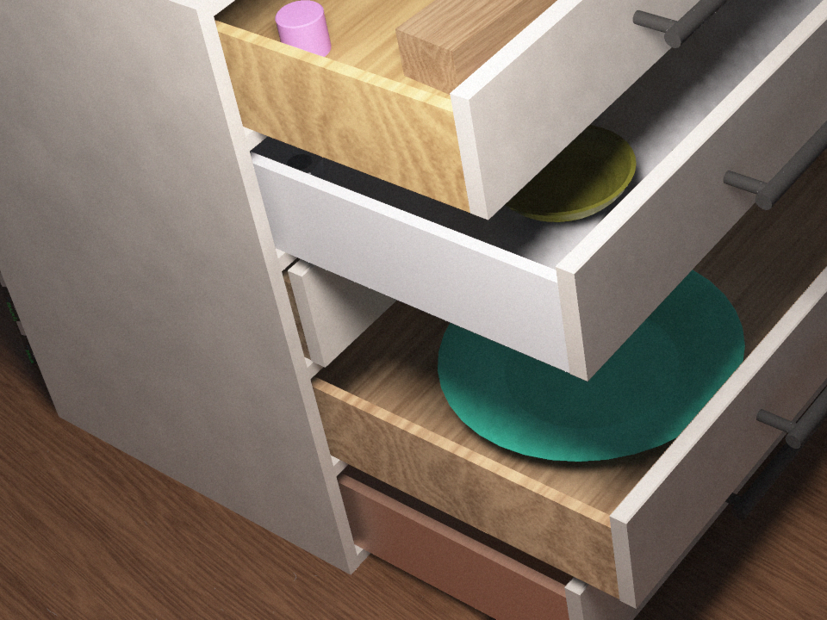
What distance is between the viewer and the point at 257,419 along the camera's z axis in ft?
4.105

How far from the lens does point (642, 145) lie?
3.758ft

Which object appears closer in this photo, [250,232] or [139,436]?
[250,232]

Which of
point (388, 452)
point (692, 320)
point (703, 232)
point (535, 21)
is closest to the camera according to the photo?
point (535, 21)

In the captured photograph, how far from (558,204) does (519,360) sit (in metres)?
0.203

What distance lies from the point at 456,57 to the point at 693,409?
0.316 meters

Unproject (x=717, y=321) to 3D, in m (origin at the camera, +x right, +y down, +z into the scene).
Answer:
(0.211, 0.008, 1.265)

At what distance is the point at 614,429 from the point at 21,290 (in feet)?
1.535

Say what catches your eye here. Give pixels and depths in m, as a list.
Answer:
- cylinder (304, 27): 1.084 m

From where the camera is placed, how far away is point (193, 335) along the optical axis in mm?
1235

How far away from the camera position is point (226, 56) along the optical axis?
1.034 m

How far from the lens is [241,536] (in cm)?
135.1

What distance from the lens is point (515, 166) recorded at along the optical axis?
96.9 cm

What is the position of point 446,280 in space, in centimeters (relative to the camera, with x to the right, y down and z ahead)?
(1.9, -1.7, 103.0)

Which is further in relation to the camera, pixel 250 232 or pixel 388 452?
pixel 388 452

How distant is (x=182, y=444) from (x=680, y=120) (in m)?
0.454

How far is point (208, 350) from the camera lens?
4.050 ft

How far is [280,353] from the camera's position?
117.1cm
